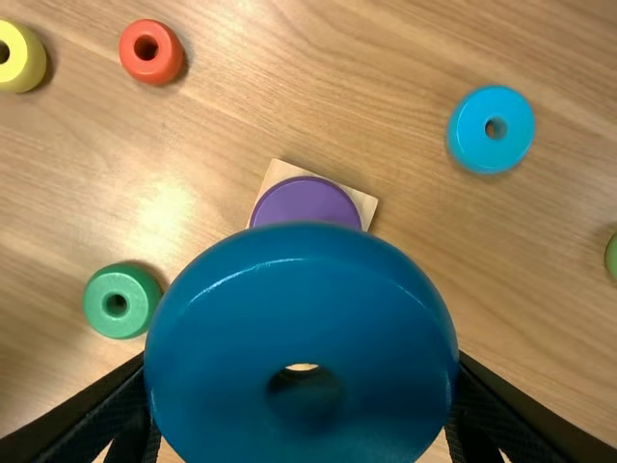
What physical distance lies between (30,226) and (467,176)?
34.4 centimetres

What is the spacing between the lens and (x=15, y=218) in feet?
0.95

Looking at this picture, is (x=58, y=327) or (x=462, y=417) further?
(x=58, y=327)

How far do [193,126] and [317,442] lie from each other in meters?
0.26

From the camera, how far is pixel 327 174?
11.36 inches

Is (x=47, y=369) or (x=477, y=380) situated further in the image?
(x=47, y=369)

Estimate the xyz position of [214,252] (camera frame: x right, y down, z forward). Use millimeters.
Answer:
(-17, 4, 73)

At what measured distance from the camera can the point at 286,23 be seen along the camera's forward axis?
0.28m

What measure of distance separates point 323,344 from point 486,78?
0.940 feet

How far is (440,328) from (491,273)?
25.8cm

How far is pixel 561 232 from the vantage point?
11.59 inches

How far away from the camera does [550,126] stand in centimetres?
28.6

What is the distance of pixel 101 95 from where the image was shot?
28.2 centimetres

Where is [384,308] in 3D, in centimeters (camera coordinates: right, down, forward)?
(1.5, 1.4, 6.9)

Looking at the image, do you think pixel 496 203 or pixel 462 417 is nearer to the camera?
pixel 462 417

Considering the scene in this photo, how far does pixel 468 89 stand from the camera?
0.28 m

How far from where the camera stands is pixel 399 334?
0.232 ft

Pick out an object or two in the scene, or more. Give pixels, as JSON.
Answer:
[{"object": "dark blue ring", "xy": [318, 280]}]
